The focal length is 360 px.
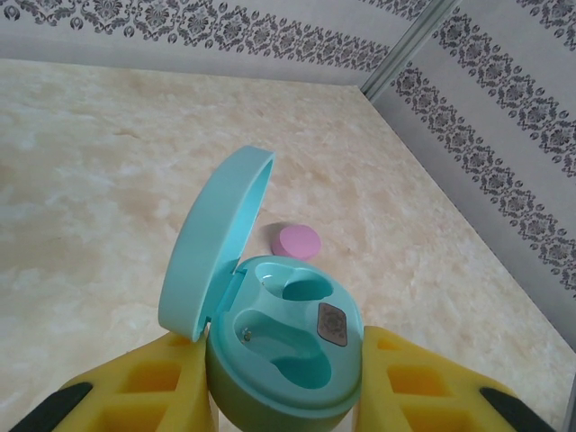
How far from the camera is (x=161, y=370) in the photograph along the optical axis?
71 mm

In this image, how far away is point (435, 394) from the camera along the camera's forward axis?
0.225 ft

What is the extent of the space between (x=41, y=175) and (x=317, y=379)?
34.1 centimetres

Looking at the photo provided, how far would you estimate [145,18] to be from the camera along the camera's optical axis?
1.430ft

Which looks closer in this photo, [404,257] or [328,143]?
[404,257]

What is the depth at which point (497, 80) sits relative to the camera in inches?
27.74

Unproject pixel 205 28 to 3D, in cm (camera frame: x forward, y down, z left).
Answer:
(49.6, -26.9, 10.8)

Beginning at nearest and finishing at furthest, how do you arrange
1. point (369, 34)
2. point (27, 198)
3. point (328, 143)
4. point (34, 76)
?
point (27, 198)
point (34, 76)
point (328, 143)
point (369, 34)

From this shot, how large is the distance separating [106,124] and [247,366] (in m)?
0.395

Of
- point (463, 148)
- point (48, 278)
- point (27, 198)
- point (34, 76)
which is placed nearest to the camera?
point (48, 278)

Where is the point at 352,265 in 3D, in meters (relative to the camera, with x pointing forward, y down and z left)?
(0.467, 0.062, -0.093)

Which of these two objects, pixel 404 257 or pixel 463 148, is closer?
pixel 404 257

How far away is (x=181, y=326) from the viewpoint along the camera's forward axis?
74mm

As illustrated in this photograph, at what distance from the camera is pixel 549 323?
2.158 feet

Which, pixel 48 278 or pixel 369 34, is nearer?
pixel 48 278

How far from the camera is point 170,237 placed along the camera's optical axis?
1.158 feet

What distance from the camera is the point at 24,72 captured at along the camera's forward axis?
376mm

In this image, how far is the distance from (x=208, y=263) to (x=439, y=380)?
1.97 inches

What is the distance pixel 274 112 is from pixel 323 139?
97mm

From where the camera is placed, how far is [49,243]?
0.958 ft

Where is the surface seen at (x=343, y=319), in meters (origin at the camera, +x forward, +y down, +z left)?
(0.095, 0.027, -0.016)

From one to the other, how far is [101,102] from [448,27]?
0.713 meters

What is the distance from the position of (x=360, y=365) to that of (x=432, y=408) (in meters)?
0.024
